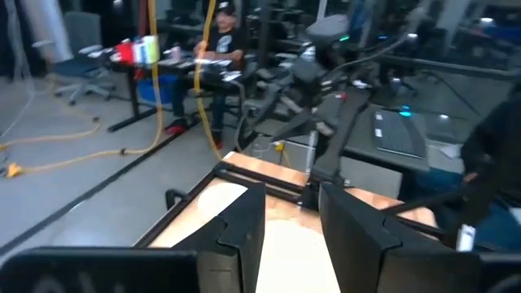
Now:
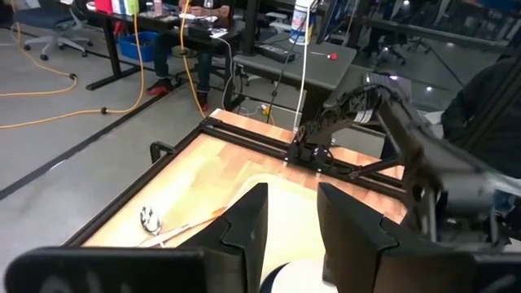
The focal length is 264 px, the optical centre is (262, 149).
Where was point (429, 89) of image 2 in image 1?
[444, 117]
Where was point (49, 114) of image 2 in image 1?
[72, 156]
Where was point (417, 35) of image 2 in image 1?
[426, 68]
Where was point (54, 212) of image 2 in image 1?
hidden
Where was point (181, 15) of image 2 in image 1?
[196, 60]
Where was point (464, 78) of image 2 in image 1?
[480, 108]
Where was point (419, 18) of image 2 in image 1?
[427, 51]
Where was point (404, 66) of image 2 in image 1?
[415, 97]
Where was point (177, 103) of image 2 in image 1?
[193, 142]
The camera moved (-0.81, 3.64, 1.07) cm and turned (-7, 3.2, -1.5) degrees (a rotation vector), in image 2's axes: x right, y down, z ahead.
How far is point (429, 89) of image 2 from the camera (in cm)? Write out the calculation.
Match in image 1: (444, 117)
Lens distortion: small
Corrected for the turn = (444, 117) rotated by (7, -3.2, 1.5) degrees = (428, 90)
Parallax in x = 428 - 429 = -1 px, too small to triangulate
Depth by eye ≈ 347.4 cm
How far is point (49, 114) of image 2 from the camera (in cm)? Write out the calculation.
Match in image 1: (72, 156)
Lens distortion: small
Corrected for the turn = (72, 156) rotated by (7, -3.2, 1.5) degrees = (48, 118)
Parallax in y = 118 - 114 = 4 px, too small to triangulate
Depth by eye ≈ 230.6 cm
